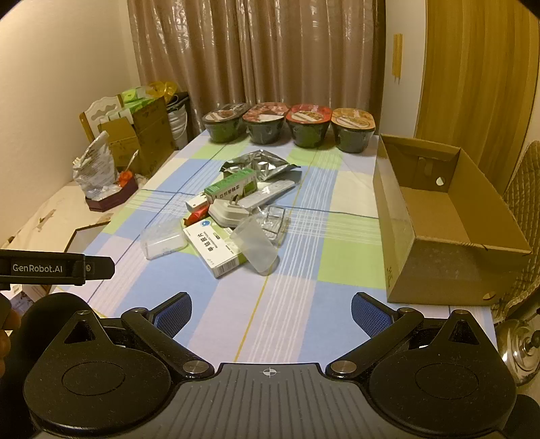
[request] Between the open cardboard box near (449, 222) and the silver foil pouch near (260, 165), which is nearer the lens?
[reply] the open cardboard box
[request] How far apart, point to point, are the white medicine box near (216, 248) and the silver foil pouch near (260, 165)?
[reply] about 10.0 in
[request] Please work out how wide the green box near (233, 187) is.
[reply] about 2.0 in
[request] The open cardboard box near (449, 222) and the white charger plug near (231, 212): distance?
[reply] about 17.6 in
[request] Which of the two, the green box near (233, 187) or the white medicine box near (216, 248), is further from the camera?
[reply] the green box
